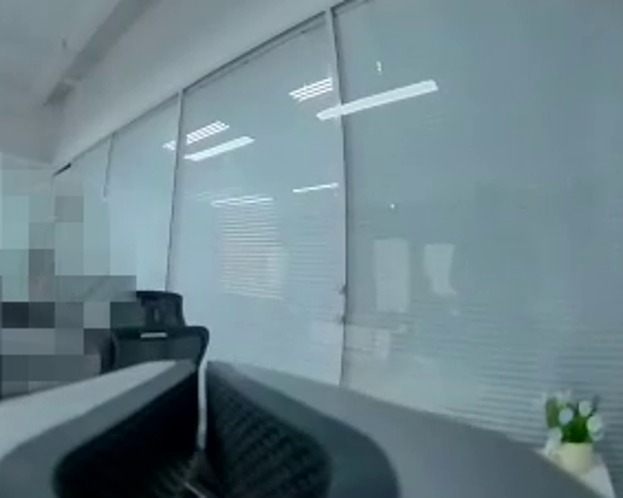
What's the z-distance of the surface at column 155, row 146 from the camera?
6.6 ft

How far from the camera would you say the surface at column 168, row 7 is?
6.8 ft

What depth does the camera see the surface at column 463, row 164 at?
3.4 ft

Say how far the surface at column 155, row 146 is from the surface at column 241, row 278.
4.0 ft

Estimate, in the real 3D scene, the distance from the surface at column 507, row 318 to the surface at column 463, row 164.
1.5 ft

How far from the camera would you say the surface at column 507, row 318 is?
3.1 ft

